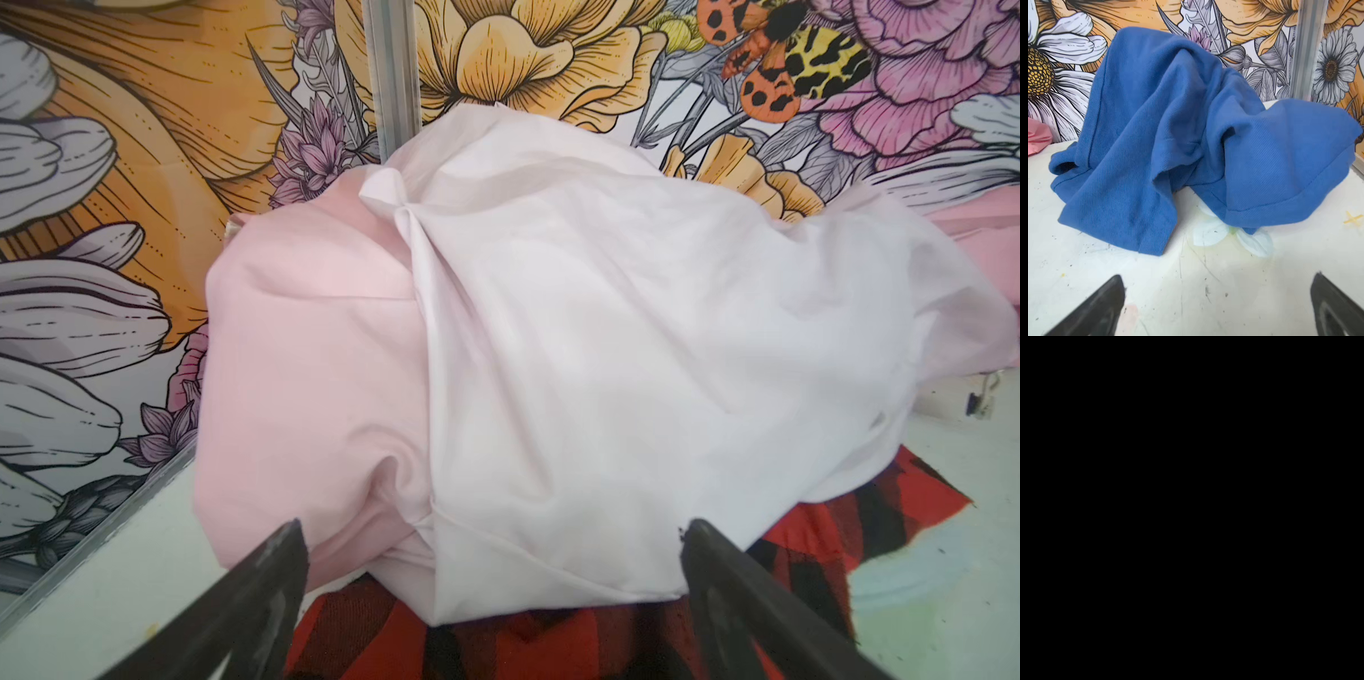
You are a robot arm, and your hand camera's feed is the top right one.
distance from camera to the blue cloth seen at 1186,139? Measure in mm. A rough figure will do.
208 mm.
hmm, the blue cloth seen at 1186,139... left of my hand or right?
Left.
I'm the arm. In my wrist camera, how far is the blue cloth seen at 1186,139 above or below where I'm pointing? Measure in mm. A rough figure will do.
Up: 28 mm.
